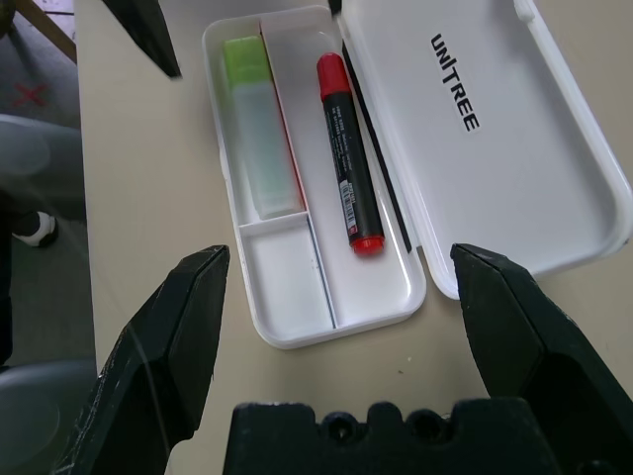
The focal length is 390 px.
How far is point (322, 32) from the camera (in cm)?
24.8
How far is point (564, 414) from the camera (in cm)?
7.5
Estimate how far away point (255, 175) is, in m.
0.217
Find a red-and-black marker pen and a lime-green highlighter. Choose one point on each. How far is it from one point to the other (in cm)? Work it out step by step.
Red-and-black marker pen: pixel (349, 154), depth ≈ 21.0 cm
Lime-green highlighter: pixel (254, 120), depth ≈ 22.3 cm
Offset in the image plane ≈ 5.8 cm
Depth offset = 22.3 - 21.0 = 1.3 cm
Total distance = √(offset in the image plane² + depth offset²) = √(5.8² + 1.3²) = 5.9 cm
